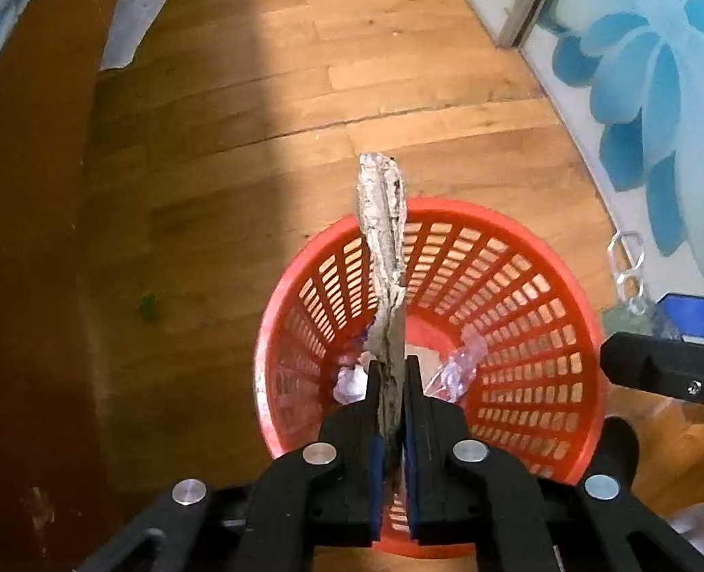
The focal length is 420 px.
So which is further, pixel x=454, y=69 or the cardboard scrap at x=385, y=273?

pixel x=454, y=69

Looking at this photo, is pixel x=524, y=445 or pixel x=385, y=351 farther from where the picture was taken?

pixel x=524, y=445

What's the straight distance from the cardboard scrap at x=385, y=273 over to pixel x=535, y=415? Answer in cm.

35.4

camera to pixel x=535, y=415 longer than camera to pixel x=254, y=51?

nope

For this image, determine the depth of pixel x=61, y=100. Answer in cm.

22.2

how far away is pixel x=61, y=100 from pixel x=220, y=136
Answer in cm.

40.5

